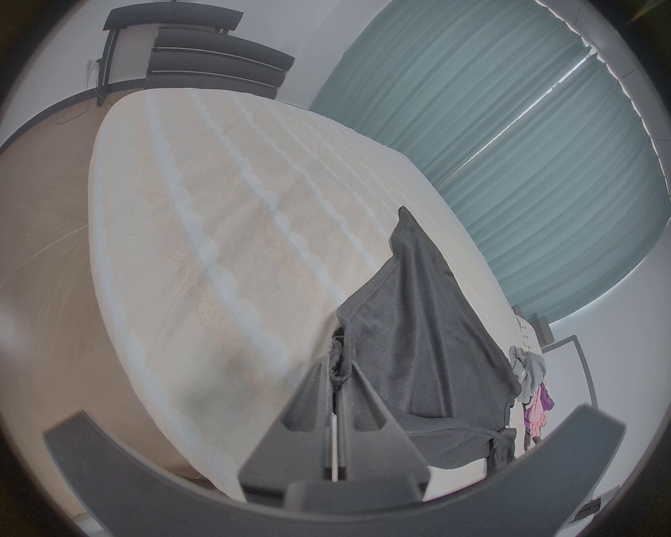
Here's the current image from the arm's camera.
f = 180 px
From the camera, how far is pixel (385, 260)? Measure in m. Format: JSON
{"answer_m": 0.232}
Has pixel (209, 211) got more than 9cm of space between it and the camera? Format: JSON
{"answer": true}
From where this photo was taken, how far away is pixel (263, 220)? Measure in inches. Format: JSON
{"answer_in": 6.1}
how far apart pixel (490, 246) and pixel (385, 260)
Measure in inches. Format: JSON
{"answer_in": 63.2}
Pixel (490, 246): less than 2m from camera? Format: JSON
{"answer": true}
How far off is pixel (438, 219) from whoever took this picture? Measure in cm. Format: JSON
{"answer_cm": 56.8}
